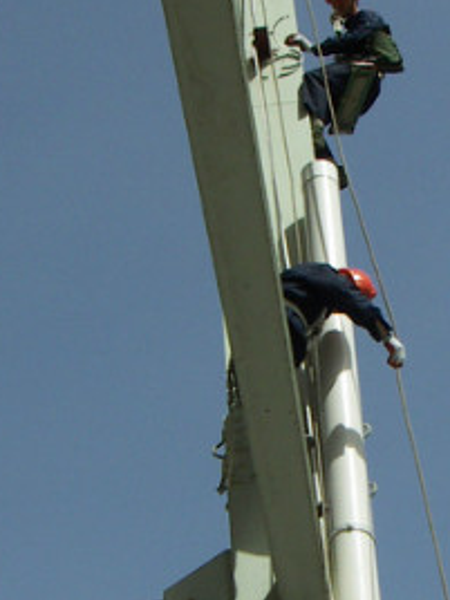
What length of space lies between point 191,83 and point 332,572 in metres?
1.93

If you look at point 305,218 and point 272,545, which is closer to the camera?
point 272,545

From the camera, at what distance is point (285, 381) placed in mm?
4155

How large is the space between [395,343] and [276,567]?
1744 mm

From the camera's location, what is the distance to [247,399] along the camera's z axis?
414 cm

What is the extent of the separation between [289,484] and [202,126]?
4.14 feet

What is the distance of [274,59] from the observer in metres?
7.24

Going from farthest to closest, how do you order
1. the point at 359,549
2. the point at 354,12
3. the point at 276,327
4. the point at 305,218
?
the point at 354,12 > the point at 305,218 > the point at 359,549 > the point at 276,327

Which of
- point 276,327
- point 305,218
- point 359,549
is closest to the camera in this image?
point 276,327

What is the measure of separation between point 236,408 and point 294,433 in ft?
3.66

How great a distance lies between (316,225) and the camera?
6.43m

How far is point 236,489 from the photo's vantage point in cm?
531

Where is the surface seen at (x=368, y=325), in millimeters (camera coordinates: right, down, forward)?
(617, 111, 5904)

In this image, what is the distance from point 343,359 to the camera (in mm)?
5654

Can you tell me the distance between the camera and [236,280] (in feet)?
12.9

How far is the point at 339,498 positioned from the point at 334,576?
1.11ft

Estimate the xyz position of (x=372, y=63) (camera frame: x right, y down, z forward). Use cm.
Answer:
(94, -149, 889)

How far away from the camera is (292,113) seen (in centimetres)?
720

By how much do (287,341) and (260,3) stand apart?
11.8ft

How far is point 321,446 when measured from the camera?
5.29 m

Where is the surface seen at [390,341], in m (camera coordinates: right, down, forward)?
(0.73, 0.18, 6.03)

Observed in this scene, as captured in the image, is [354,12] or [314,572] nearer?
[314,572]

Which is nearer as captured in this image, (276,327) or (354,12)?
(276,327)
